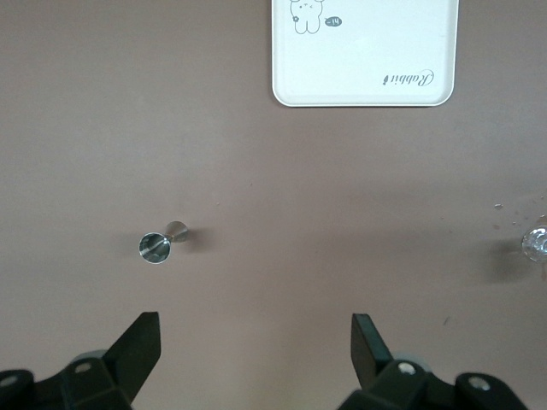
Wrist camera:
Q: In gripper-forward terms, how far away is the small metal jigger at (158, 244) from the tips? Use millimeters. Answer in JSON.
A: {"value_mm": 327}
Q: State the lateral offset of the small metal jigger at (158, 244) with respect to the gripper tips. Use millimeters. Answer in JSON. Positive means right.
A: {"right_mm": -165}
